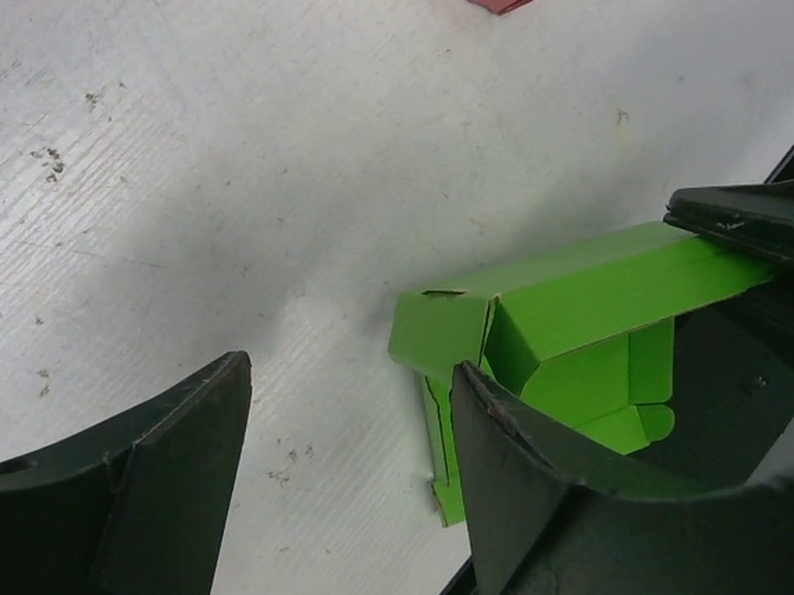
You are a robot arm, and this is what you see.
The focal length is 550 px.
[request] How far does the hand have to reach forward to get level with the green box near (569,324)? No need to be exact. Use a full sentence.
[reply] Only counting the approach direction, the green box is forward of the fingertip plane by 10 mm.
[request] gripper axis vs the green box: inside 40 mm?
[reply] no
